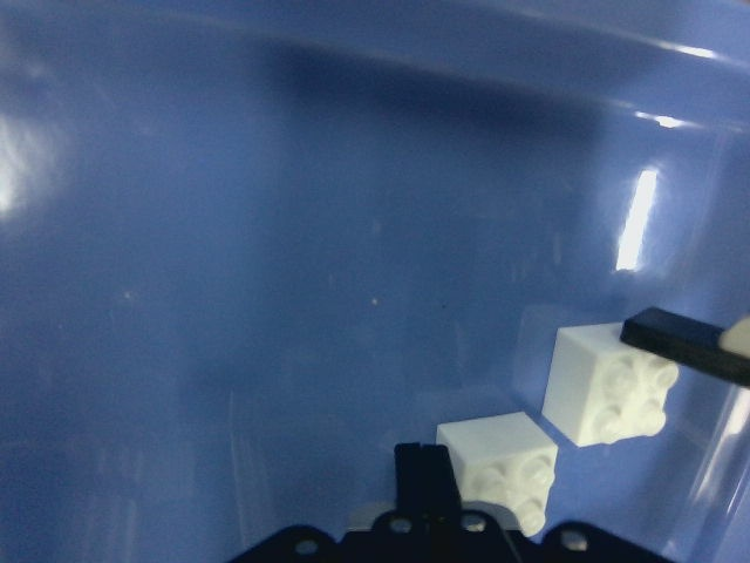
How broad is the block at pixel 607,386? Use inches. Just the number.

1.5

